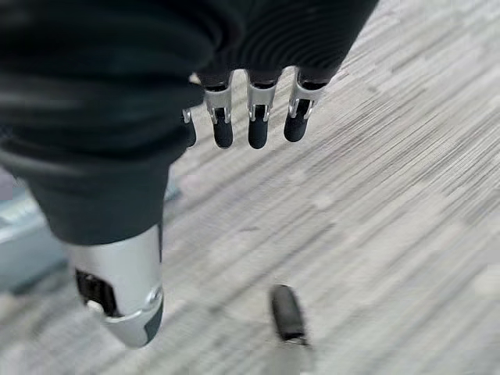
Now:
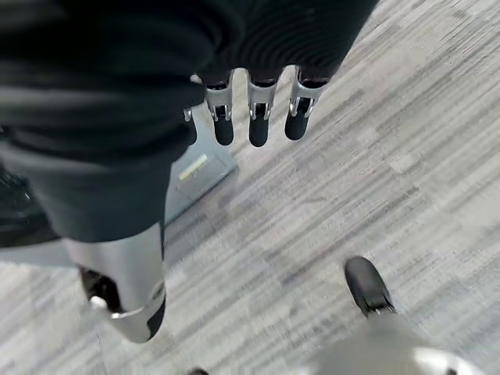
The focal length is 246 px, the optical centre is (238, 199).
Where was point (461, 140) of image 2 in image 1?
[369, 187]
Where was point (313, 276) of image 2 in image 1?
[240, 303]
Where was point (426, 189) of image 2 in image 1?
[340, 225]
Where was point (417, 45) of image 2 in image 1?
[339, 110]
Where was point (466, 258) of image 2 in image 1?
[371, 288]
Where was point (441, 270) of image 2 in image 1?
[351, 298]
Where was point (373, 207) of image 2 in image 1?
[299, 238]
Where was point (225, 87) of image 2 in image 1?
on the gripper
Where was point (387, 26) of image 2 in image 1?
hidden
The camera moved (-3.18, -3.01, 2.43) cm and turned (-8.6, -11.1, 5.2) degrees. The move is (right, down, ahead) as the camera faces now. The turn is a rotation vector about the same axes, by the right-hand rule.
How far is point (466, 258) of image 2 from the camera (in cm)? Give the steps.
Same point in image 1: (371, 288)
Lens distortion: small
Without the rotation = (371, 288) rotated by (8.6, 11.1, -5.2) degrees = (440, 242)
Parallax in x = 440 - 466 = -26 px
Pixels from centre = 440 - 238 = 202 px
Depth = (focal length · move right - pixels from centre · move ahead) / parallax = (246 · (-3.18) - 202 · 2.43) / (-26) = (-782.28 - 490.86) / (-26) = -1273.14 / (-26) = 49.0 cm
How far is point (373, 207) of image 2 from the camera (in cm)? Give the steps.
Same point in image 1: (299, 238)
Lens distortion: small
Without the rotation = (299, 238) rotated by (8.6, 11.1, -5.2) degrees = (354, 194)
Parallax in x = 354 - 373 = -19 px
Pixels from centre = 354 - 238 = 116 px
Depth = (focal length · move right - pixels from centre · move ahead) / parallax = (246 · (-3.18) - 116 · 2.43) / (-19) = (-782.28 - 281.88) / (-19) = -1064.16 / (-19) = 56.0 cm
